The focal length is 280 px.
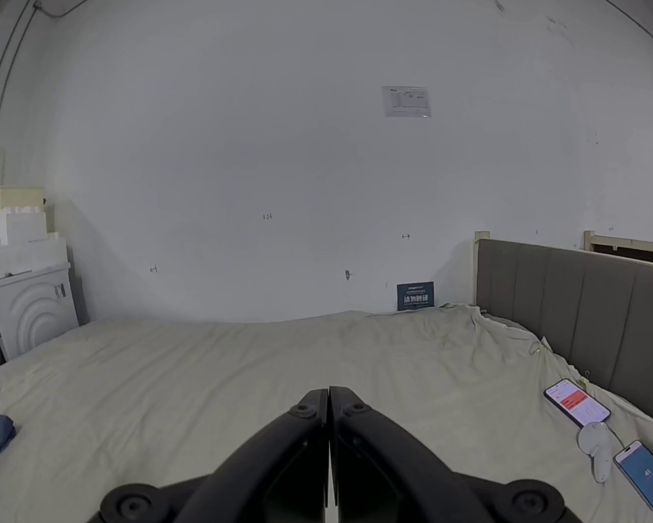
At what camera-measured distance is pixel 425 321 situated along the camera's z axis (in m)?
1.02

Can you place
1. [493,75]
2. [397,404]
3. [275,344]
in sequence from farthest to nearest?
[493,75] > [275,344] > [397,404]

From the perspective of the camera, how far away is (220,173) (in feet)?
3.94

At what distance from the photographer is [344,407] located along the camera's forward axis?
3.33 inches

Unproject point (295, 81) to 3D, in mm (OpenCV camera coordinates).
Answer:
(-150, -841, 1134)

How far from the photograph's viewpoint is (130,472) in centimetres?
32.6

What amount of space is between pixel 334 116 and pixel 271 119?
11.36 inches

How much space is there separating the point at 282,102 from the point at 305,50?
12.23 inches

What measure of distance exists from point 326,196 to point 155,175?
0.88 meters

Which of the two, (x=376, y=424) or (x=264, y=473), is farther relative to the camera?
(x=376, y=424)

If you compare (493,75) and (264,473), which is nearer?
(264,473)

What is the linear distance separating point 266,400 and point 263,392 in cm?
4.1

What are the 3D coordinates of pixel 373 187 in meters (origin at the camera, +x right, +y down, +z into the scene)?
(0.206, -0.327, 1.187)

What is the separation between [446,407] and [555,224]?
4.232 feet

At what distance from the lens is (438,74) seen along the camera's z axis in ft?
3.61

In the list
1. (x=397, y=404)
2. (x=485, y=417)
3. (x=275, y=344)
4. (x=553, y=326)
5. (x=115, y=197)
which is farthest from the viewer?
(x=115, y=197)

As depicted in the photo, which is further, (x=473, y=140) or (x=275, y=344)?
(x=473, y=140)

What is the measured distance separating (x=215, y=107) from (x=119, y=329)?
1.16 m

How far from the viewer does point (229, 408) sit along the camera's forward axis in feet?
1.83

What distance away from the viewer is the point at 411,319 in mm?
1059

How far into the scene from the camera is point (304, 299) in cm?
125.3

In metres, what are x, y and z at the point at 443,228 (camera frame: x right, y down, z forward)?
(0.530, -0.151, 1.196)

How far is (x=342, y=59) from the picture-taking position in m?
1.11
